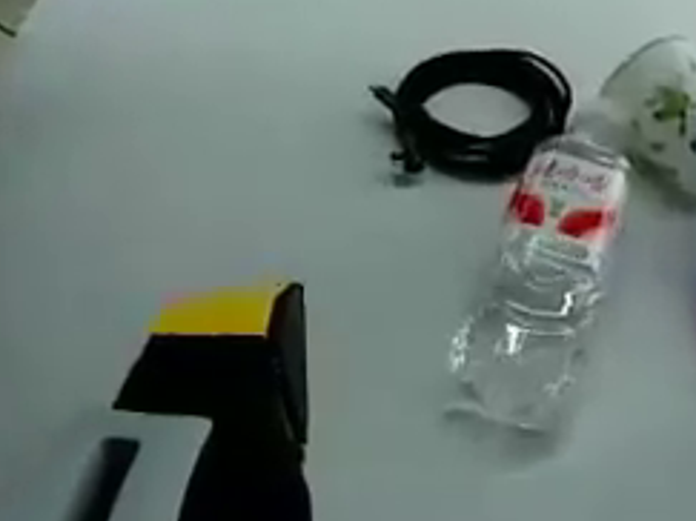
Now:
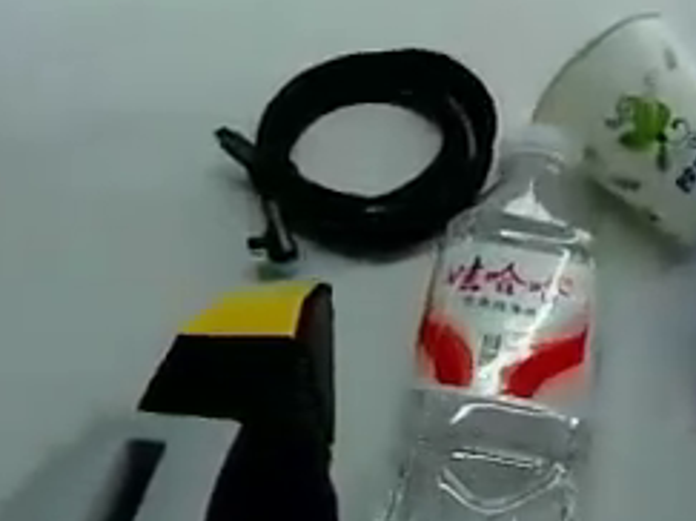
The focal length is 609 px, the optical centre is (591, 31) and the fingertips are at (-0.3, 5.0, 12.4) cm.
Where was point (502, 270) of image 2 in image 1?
[568, 169]
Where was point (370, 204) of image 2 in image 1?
[480, 143]
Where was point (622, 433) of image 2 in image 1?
[633, 313]
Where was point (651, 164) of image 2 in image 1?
[674, 132]
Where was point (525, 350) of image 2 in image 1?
[576, 213]
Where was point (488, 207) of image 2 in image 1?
[563, 139]
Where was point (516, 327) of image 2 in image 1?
[573, 200]
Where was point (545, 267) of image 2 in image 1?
[596, 171]
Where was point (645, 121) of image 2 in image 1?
[672, 103]
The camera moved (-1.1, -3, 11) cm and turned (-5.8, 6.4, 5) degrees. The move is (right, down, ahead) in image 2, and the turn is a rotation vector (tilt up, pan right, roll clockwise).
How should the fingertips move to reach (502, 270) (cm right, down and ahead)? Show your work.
In image 1: (568, 169)
Lens distortion: too large to triangulate
Depth ≈ 15.8 cm
Right of the camera ≈ -2.5 cm
Down from the camera ≈ 6.6 cm
Offset = (right, down, depth) − fingertips = (-2.5, 6.6, 15.8) − (-0.3, 5.0, 12.4) = (-2.2, 1.6, 3.4) cm
Would the fingertips close on that exact spot? no
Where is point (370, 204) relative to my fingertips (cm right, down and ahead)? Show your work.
In image 1: (480, 143)
Lens distortion: too large to triangulate
Depth ≈ 20.8 cm
Right of the camera ≈ -8.2 cm
Down from the camera ≈ 6.4 cm
Offset = (right, down, depth) − fingertips = (-8.2, 6.4, 20.8) − (-0.3, 5.0, 12.4) = (-7.9, 1.4, 8.4) cm
Would the fingertips close on that exact spot? no
